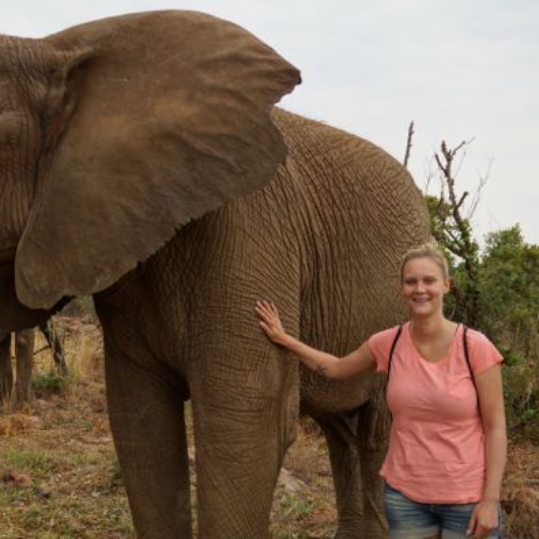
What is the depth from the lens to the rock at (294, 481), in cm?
700.8
